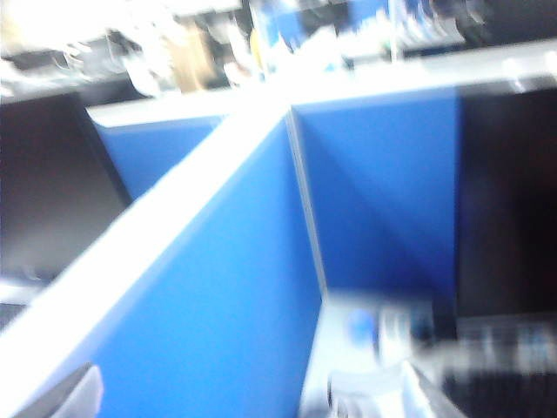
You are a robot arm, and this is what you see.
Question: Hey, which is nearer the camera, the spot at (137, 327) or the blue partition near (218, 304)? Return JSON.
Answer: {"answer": "spot at (137, 327)"}

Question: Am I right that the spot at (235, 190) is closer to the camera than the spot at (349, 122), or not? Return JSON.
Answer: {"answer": true}

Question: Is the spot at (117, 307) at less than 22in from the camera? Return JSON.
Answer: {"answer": true}

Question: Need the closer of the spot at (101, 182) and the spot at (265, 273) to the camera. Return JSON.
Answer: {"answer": "spot at (265, 273)"}

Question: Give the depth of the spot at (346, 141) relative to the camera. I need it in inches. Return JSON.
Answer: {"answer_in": 25.5}

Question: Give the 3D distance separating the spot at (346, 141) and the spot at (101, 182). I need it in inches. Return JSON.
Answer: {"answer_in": 17.5}

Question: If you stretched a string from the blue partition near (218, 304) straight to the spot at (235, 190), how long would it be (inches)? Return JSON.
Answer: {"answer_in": 5.1}

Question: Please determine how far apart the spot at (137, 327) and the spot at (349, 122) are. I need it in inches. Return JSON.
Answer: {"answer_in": 18.0}

